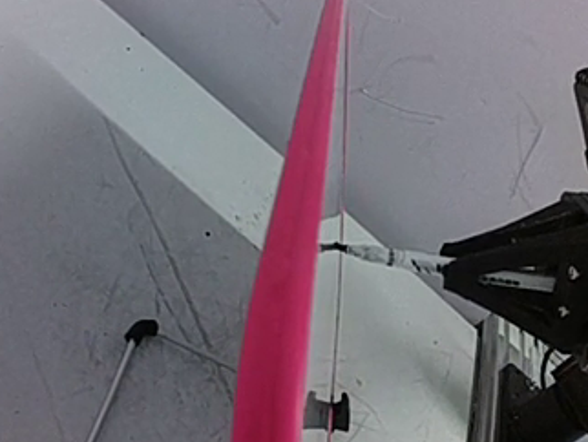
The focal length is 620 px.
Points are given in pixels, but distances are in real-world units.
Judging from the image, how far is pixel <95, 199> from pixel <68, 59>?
18.8 centimetres
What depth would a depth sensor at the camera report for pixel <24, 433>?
30.1 centimetres
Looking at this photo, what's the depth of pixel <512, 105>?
64.0 centimetres
